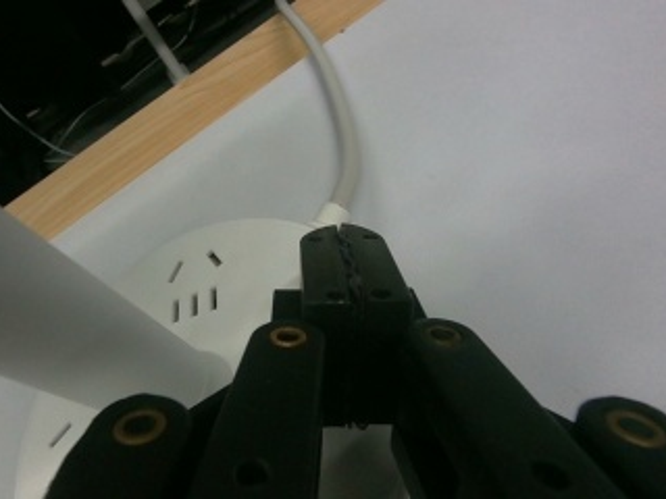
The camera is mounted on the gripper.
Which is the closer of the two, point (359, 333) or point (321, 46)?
point (359, 333)
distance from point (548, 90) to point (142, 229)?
17.8 centimeters
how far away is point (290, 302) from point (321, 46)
17.7 centimeters
